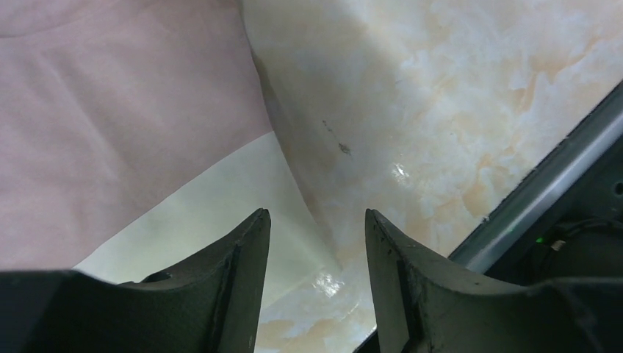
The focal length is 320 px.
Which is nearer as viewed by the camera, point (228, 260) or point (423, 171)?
point (228, 260)

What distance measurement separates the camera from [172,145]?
0.503ft

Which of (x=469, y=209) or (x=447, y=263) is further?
(x=469, y=209)

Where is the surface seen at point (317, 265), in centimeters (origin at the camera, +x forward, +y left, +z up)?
(16.8, 0.0, -4.7)

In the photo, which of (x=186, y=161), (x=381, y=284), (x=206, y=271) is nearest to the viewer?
(x=206, y=271)

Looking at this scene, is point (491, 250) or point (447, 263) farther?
point (491, 250)

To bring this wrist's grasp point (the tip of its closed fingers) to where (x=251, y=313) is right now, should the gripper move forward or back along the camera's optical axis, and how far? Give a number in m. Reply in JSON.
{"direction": "back", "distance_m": 0.035}

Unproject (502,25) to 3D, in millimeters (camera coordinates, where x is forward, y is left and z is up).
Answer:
(170, -100, 82)

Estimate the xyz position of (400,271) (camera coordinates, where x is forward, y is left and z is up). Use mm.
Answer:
(89, -23, -26)

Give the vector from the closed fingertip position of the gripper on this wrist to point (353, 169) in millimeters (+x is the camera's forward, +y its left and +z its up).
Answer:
(17, -19, 23)

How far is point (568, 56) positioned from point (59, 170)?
0.272 meters

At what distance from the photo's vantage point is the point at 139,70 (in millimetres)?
148

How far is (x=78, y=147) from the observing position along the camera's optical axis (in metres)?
0.148

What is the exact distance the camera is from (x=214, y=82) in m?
0.153

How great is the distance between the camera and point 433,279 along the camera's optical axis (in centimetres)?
7.4

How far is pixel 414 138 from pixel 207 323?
5.35 inches

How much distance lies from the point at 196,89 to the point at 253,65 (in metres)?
0.030

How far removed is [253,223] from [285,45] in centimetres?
8.9

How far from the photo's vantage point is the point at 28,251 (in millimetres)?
149

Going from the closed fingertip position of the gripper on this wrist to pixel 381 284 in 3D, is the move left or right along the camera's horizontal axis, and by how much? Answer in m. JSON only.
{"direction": "right", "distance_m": 0.024}

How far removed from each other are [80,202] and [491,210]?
215mm

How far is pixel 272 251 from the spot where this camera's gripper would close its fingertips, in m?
0.034

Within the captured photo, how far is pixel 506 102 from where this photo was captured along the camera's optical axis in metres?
0.174

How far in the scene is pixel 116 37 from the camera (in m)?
0.146

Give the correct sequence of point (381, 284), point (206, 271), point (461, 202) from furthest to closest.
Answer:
1. point (461, 202)
2. point (381, 284)
3. point (206, 271)

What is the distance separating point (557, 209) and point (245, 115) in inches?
7.10

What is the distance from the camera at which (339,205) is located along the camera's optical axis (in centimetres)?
16.7
